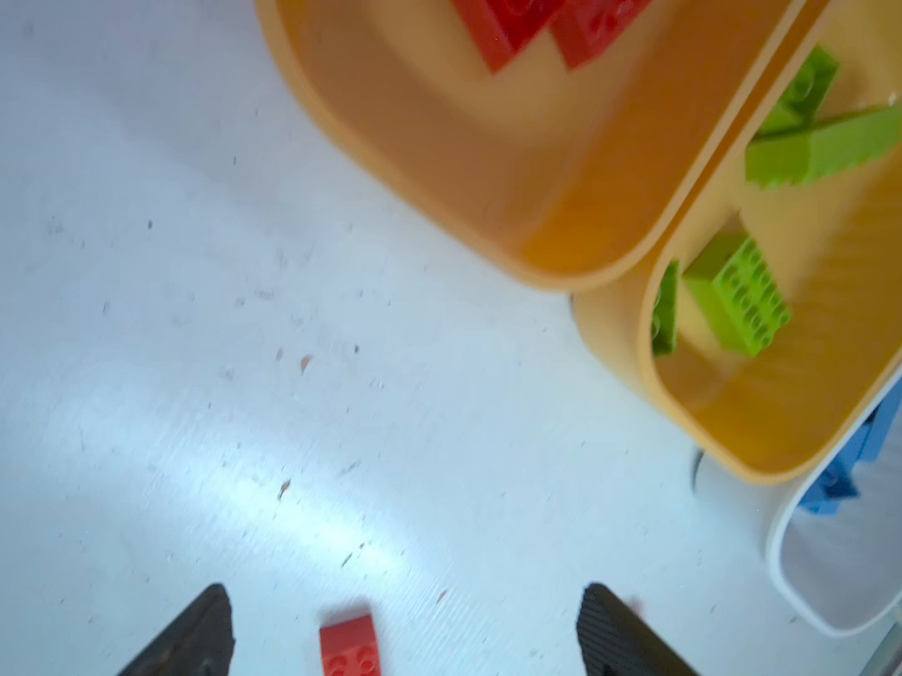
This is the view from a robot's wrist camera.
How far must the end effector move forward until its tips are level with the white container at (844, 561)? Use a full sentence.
Measured along the approach axis, the fingertips are short of the white container at (844, 561) by 6.1in.

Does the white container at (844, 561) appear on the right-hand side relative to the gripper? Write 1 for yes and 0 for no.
1

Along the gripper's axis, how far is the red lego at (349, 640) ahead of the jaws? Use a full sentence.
For the fingertips to be even with the red lego at (349, 640), the arm must advance 3.5in.

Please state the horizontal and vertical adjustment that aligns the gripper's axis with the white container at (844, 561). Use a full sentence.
To line the gripper up with the white container at (844, 561) in its own frame, it should move 12.9in to the right and 6.7in down.

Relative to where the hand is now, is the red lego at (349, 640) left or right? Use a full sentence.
To center on the red lego at (349, 640), the arm must translate left.

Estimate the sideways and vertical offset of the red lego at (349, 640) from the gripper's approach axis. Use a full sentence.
Aligning the claw with the red lego at (349, 640) in the gripper's own frame takes 1.2in to the left and 5.8in down.

